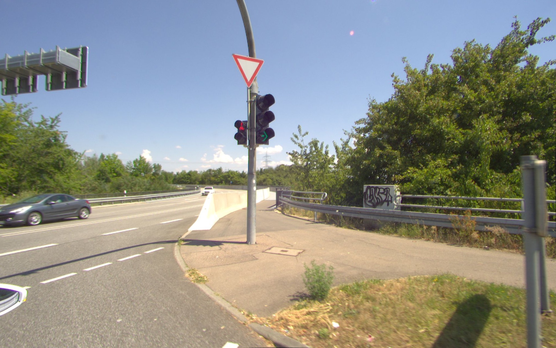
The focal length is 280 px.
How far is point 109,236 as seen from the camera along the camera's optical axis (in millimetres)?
8592

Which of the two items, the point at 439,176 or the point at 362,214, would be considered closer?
the point at 439,176

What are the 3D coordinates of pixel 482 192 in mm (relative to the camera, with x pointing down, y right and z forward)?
(307, 4846, 6750)

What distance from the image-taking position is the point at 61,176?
102 ft

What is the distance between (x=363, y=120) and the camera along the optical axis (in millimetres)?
9943

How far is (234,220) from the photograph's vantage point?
38.4 ft

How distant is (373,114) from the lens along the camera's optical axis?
415 inches

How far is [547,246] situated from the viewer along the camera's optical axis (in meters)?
5.58

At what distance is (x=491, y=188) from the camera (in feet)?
24.7

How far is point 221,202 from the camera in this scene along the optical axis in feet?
46.6

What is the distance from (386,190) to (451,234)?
6.91 feet

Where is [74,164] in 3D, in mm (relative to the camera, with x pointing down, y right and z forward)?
(-1610, -22825, 31881)

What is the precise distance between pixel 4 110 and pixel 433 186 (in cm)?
3377

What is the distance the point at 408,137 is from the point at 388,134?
200cm

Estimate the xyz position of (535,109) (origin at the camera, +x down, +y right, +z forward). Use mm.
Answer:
(-1887, 7271, 8049)

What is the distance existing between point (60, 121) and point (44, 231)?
21757 millimetres

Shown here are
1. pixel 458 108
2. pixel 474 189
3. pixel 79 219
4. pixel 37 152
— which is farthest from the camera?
pixel 37 152

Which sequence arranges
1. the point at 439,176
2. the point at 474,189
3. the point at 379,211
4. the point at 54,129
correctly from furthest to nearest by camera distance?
the point at 54,129
the point at 379,211
the point at 439,176
the point at 474,189

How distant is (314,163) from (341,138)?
2081mm

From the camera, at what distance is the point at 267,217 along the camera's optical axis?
12503 millimetres

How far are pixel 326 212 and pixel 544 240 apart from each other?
5.95 metres

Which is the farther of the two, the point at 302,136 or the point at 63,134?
the point at 63,134
